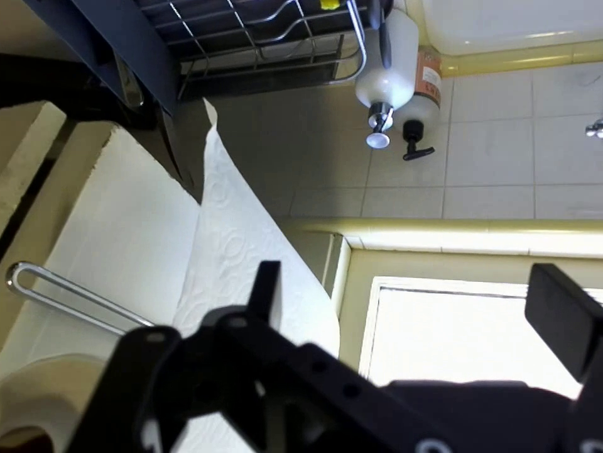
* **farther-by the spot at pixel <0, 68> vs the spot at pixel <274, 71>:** 23.0 cm
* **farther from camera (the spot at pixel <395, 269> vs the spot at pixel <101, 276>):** the spot at pixel <395, 269>
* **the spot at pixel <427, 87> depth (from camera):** 61.6 cm
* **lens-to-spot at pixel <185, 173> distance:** 70.2 cm
